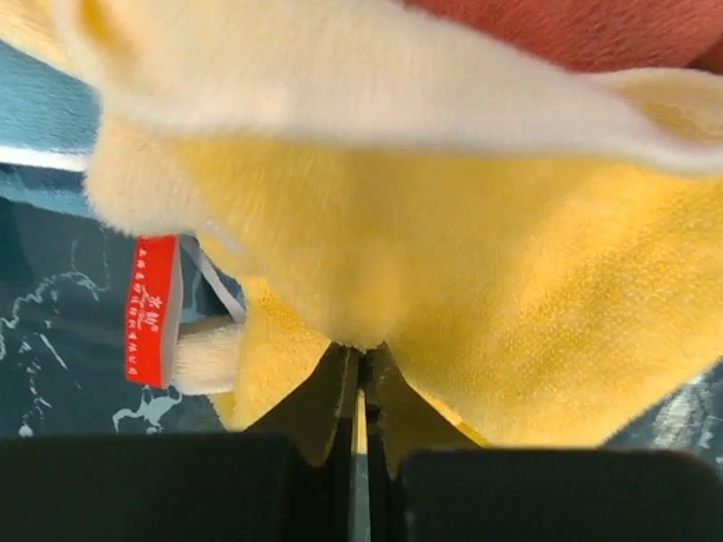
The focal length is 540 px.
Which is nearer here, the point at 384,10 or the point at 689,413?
the point at 384,10

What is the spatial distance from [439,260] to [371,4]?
55 mm

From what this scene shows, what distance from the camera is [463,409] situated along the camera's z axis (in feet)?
0.43

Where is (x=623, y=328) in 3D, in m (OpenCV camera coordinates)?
(0.059, 0.013, 0.119)

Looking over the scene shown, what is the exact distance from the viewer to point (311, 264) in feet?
0.39

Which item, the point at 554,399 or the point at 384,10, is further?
the point at 554,399

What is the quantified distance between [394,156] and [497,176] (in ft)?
0.07

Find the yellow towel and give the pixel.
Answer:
(507, 278)

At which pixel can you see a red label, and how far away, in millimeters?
(152, 310), 176 millimeters

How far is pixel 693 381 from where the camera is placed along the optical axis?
201 millimetres

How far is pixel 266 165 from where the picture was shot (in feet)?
0.36

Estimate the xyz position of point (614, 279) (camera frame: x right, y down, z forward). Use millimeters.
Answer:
(57, 2, 118)

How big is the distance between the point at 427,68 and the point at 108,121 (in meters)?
0.06

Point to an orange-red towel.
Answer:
(588,3)

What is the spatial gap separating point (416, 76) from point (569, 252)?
0.172ft

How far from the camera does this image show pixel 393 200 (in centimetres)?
11.7

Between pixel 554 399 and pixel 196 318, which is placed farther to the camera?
pixel 196 318

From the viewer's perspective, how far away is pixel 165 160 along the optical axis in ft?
0.36

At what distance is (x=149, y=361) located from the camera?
177mm

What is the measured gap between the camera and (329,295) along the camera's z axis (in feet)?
0.40
